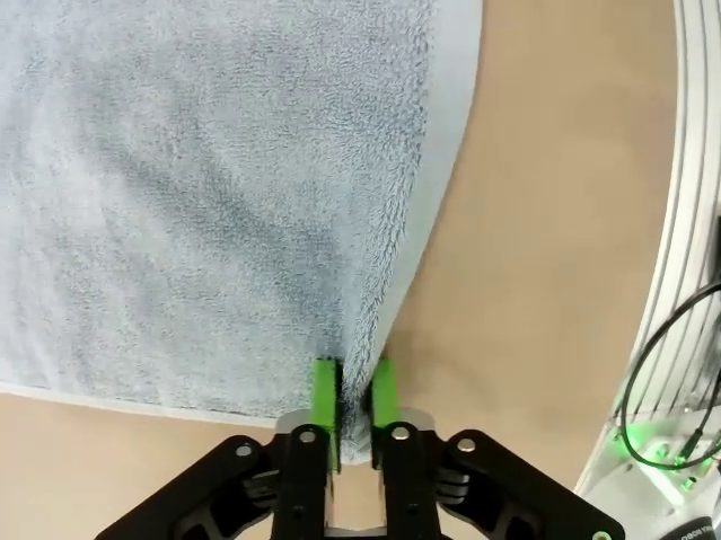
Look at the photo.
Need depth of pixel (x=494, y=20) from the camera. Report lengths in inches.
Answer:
Around 4.5 inches
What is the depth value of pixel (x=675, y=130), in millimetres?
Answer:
Around 126 millimetres
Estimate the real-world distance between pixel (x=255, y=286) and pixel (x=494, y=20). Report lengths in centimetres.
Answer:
Around 12.5 centimetres
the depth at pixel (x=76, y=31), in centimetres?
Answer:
Around 10.9 centimetres
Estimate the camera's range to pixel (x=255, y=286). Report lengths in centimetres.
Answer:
Around 14.3 centimetres
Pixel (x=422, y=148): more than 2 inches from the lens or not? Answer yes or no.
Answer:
Yes
